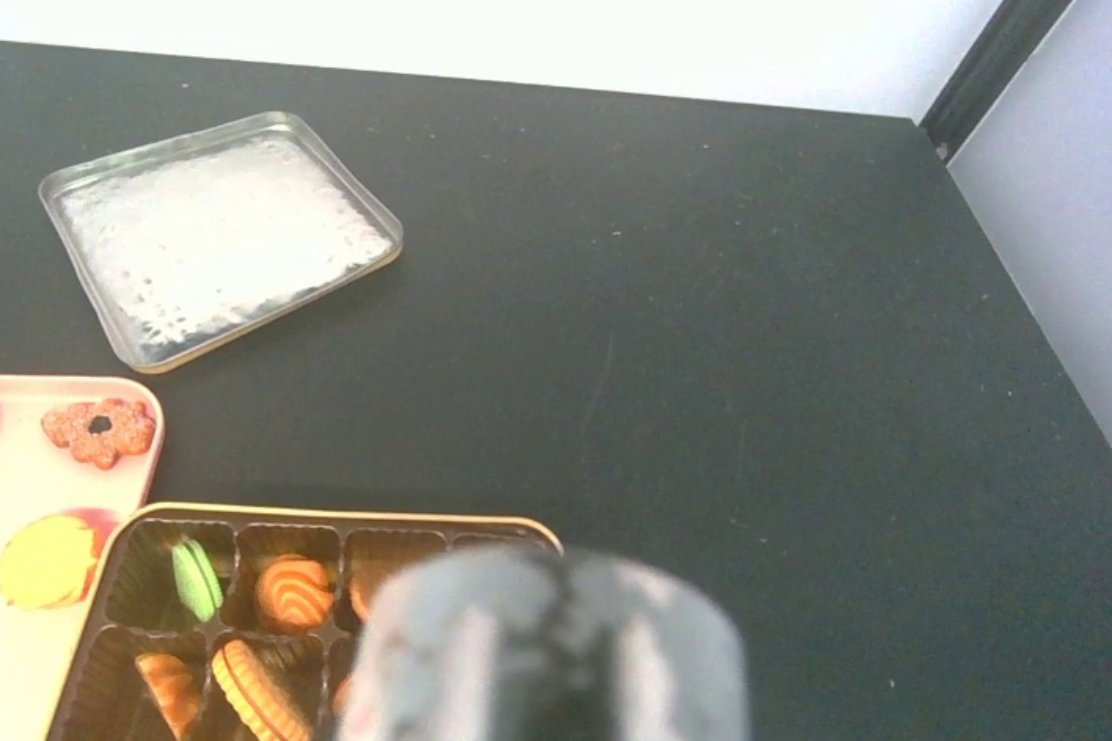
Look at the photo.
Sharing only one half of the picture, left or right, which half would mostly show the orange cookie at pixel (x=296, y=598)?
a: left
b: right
a
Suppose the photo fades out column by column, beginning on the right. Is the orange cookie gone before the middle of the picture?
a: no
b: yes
a
